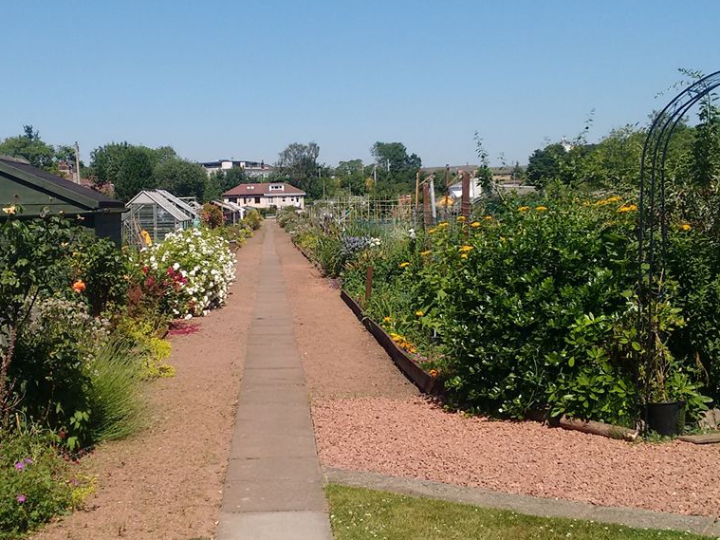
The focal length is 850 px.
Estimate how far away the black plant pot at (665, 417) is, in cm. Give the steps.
Edge pixels: (646, 419), (685, 419)
Real size ≈ 33.7 cm
Apparent size = 685 - 646 = 39 px
Distance from the camera = focal length * real size / apparent size = 850 * 33.7 / 39 = 734.5 cm
